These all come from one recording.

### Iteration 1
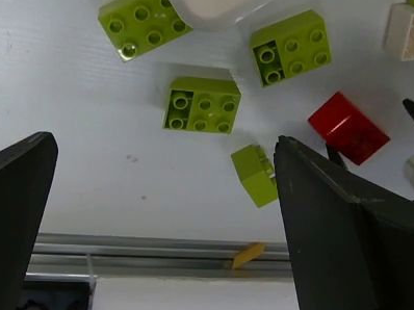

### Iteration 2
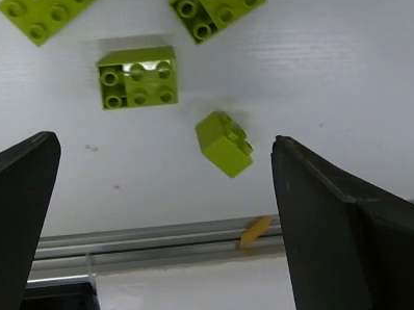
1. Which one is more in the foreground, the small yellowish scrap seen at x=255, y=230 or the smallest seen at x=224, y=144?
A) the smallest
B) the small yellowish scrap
A)
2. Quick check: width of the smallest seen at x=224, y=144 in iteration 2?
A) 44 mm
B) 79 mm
A)
